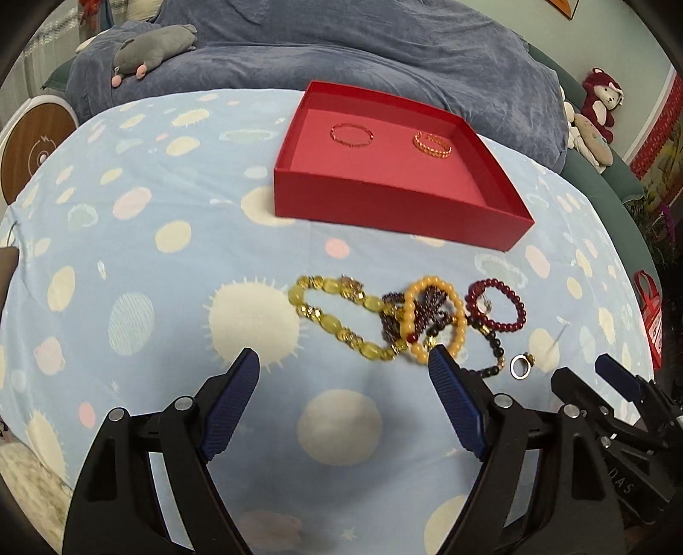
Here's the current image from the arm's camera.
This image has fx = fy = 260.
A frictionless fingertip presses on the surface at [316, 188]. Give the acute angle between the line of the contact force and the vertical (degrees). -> 89 degrees
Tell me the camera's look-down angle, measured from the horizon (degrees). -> 57 degrees
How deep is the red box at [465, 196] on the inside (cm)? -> 4.8 centimetres
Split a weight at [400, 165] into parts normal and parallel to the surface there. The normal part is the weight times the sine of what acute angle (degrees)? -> 90 degrees
